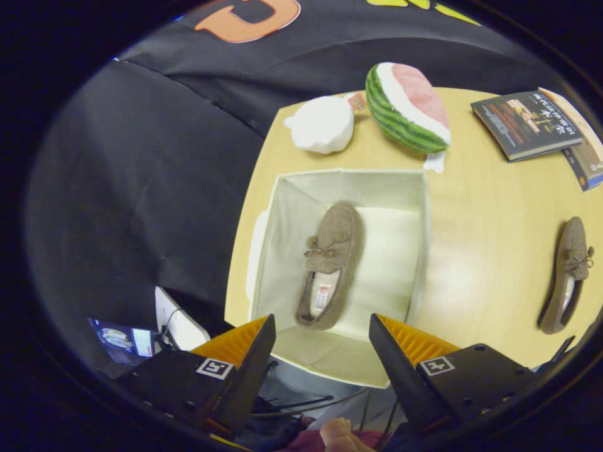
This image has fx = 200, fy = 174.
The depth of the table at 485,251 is 22 cm.
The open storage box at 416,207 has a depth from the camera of 27 cm.
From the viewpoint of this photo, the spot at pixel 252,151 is 91 cm away.
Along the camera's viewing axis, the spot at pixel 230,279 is 50 cm out.
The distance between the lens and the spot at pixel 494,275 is 20 cm.
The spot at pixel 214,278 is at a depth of 99 cm.
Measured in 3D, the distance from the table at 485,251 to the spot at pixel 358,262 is 22 cm.
